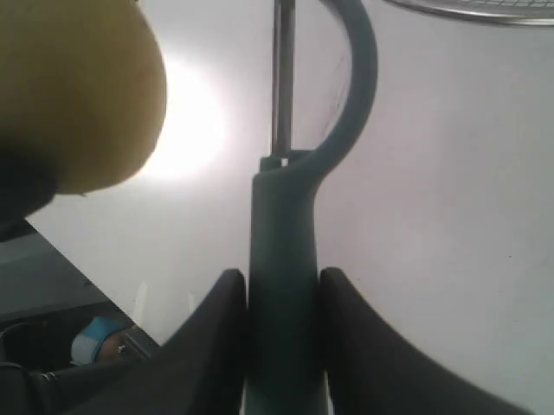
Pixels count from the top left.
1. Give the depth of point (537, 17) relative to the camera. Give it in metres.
0.216m.
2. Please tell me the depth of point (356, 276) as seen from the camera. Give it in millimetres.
275mm.
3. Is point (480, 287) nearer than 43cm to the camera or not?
Yes.
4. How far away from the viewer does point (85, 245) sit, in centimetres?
59.9cm.
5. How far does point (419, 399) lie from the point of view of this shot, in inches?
2.5in.
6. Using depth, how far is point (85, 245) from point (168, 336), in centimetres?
57.5cm.
